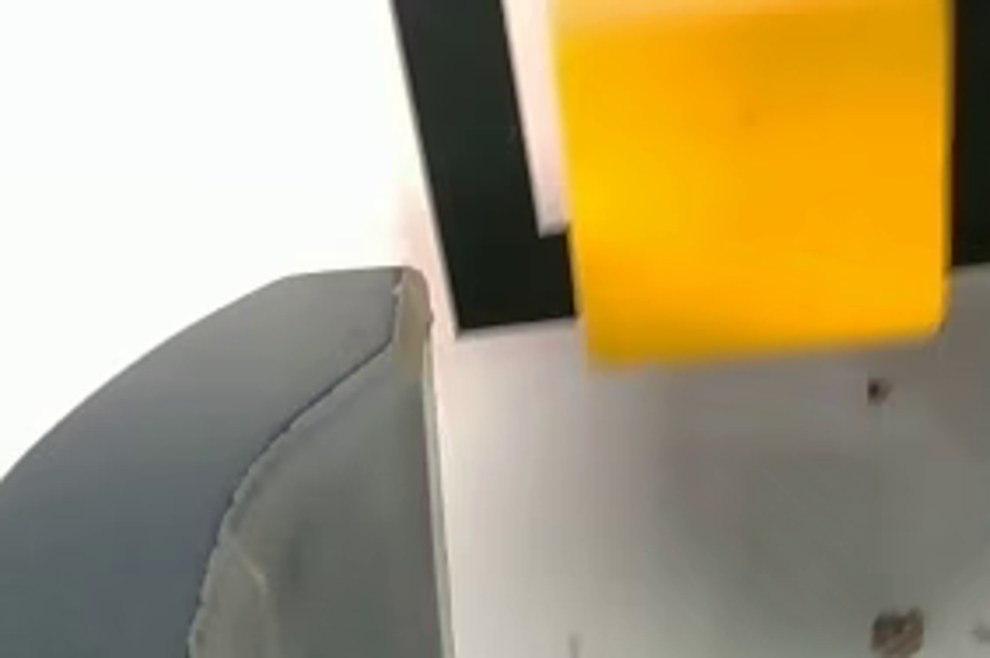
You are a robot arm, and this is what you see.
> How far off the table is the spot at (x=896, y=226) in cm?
8.2 centimeters
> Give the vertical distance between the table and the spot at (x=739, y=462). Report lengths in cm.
0.0 centimeters
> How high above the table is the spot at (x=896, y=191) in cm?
8.2 centimeters
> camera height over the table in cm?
22.3 centimeters
